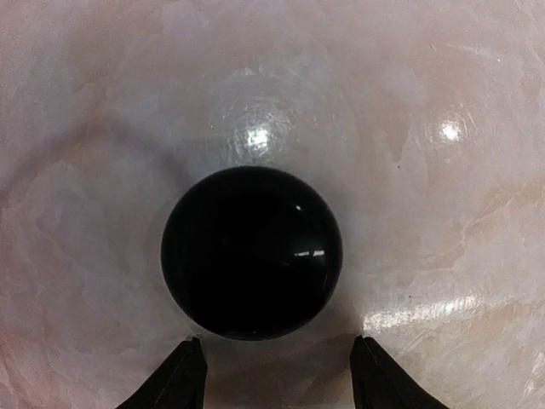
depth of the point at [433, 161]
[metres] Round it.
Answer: ~0.09 m
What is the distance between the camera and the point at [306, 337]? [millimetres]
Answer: ~96 mm
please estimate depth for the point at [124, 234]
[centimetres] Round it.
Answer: ~9 cm
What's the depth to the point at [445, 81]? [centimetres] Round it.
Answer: ~9 cm
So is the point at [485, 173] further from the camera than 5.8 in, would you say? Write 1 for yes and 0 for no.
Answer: 0
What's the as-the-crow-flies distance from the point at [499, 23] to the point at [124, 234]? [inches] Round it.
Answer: ~7 in
